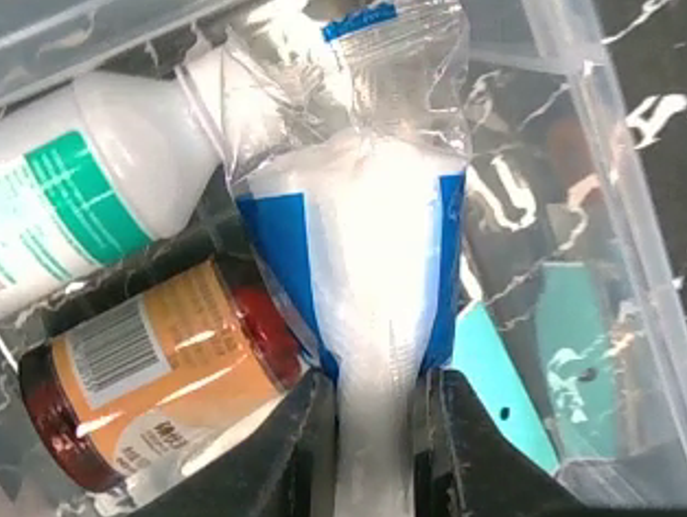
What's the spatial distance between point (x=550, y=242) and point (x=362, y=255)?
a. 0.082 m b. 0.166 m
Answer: b
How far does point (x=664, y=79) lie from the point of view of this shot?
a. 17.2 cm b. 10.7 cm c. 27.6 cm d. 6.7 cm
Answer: c
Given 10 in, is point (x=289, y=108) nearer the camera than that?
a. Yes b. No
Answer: a
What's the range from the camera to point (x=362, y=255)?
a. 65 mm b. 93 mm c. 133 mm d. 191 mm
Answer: c
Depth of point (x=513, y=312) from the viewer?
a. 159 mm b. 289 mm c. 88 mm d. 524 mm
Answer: b
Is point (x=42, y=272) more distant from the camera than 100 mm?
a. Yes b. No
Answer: a
